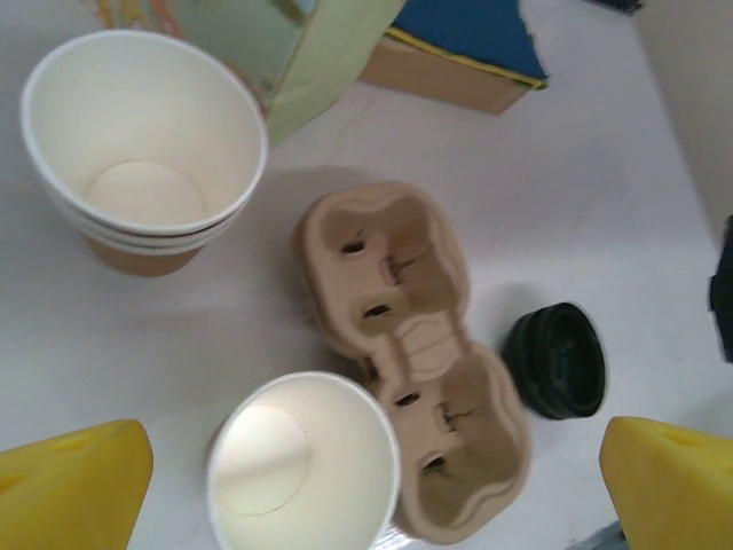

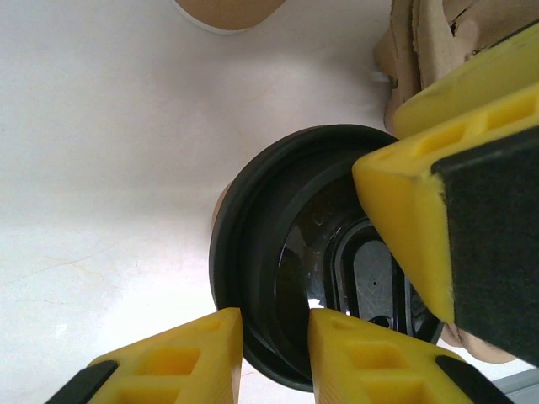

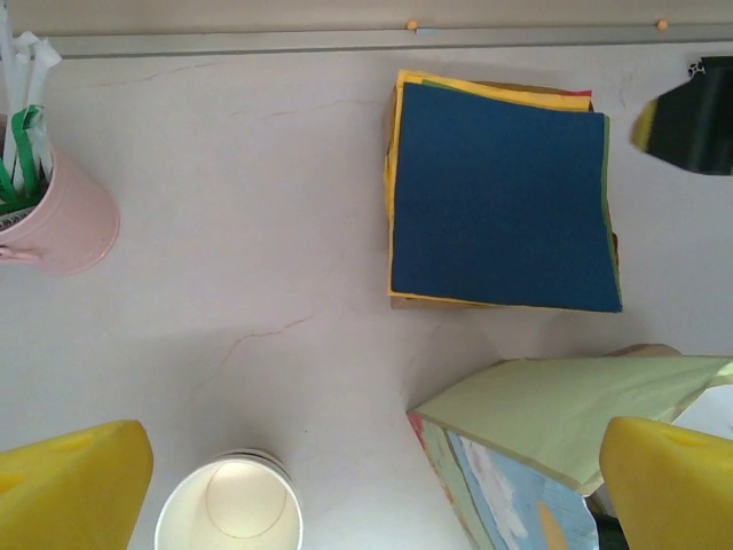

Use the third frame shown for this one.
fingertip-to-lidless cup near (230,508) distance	32cm.
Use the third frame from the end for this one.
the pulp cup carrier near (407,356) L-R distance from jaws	Right 2cm.
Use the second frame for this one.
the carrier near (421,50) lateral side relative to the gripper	Right.
